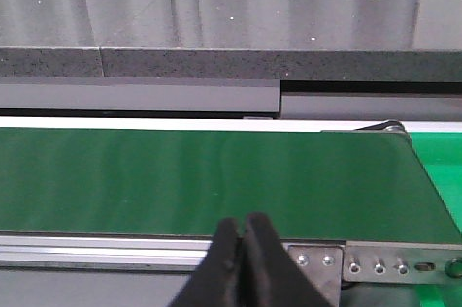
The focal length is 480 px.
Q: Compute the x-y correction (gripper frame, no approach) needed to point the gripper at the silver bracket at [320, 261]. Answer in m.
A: Right: 0.047m, down: 0.115m.
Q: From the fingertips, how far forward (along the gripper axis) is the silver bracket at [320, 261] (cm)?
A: Roughly 15.1cm.
